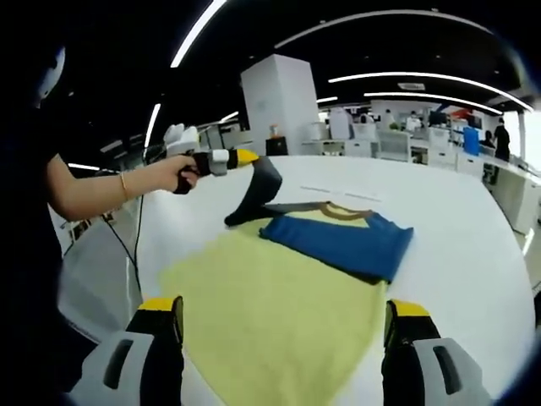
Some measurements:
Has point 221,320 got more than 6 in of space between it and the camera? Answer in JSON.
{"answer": true}
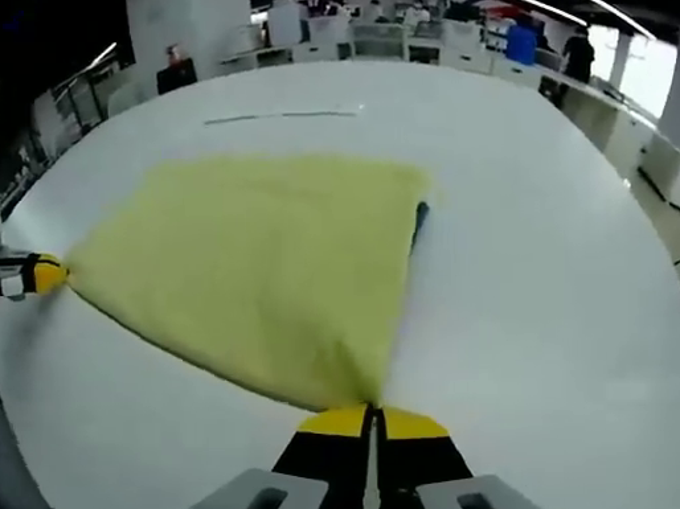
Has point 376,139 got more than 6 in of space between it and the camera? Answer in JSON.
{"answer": true}
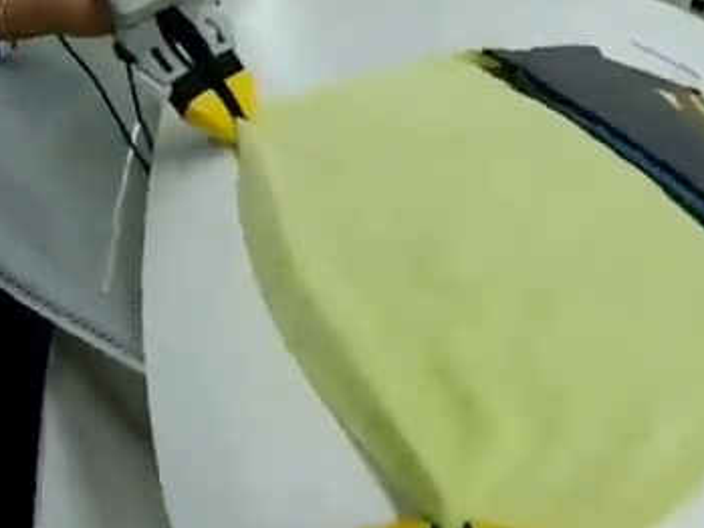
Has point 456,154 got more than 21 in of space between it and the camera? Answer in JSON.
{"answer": false}
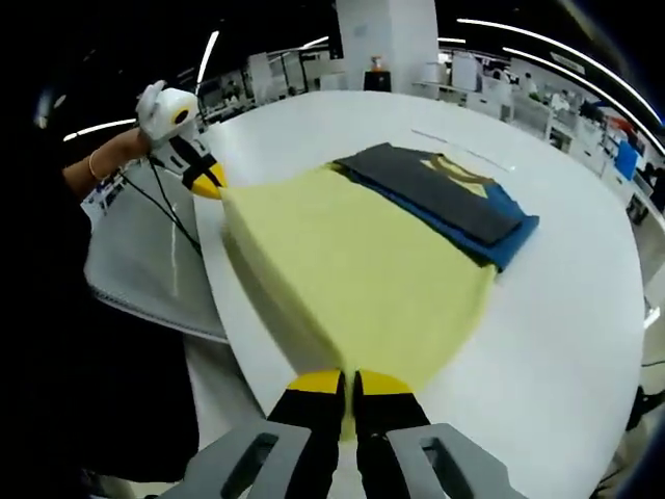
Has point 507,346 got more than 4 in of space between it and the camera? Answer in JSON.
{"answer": true}
